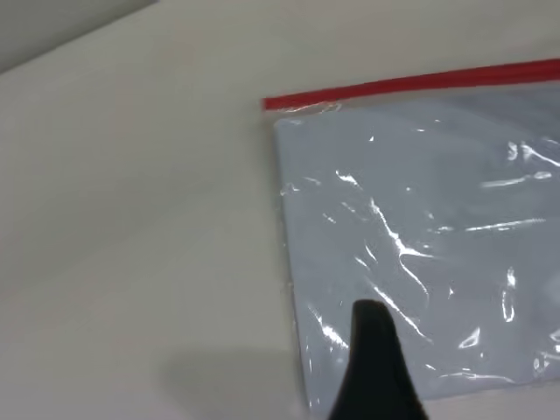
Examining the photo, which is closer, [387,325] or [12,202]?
[387,325]

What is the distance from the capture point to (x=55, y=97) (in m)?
0.407

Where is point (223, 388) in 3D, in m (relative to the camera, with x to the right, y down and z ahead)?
(-0.041, 0.115, 0.357)

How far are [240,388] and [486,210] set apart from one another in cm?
22.1

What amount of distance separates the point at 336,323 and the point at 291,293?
3.7 centimetres

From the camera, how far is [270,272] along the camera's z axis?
0.381 metres

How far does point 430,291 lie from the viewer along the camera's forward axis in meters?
0.384

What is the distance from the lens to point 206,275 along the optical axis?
0.378 metres

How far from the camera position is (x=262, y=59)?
0.428 m

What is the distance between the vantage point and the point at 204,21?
0.433 m

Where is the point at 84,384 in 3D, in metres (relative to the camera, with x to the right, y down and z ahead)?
(-0.131, 0.110, 0.352)

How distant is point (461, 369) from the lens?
37.0 centimetres

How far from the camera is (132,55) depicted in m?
0.421

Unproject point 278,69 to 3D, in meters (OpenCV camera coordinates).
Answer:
(-0.006, -0.117, 0.427)

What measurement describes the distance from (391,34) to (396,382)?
1.312ft

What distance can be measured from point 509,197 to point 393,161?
0.297 ft

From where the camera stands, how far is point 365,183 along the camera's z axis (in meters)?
0.404

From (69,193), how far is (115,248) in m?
0.054

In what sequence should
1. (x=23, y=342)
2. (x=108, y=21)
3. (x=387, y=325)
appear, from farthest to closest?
(x=108, y=21) > (x=23, y=342) > (x=387, y=325)

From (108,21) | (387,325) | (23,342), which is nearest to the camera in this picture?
(387,325)

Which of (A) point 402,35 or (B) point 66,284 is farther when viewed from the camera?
(A) point 402,35

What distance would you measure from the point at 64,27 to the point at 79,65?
3.4cm
